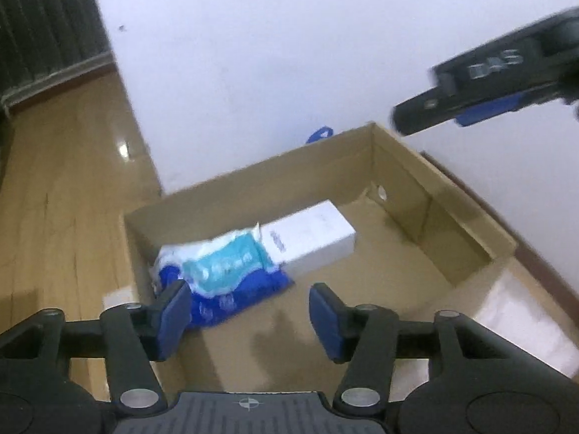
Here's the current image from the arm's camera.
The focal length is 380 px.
If you kept only the pixel columns with index below width / 2, would the part of the cardboard box located at column 430, row 251 still be visible? no
Suppose the cardboard box located at column 430, row 251 gets flicked horizontally so it crosses the whole picture before leaving. Does it go left or right? left
